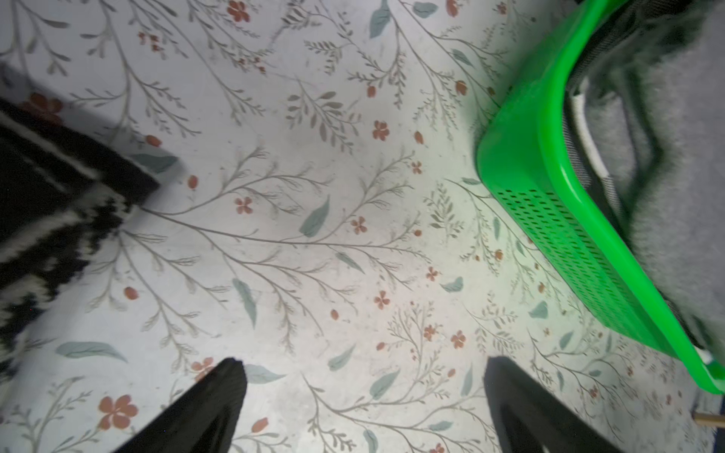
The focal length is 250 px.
### Fingertips to the basket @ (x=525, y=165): how far (cm)? A rough figure will do. Format: JSON
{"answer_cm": 19}

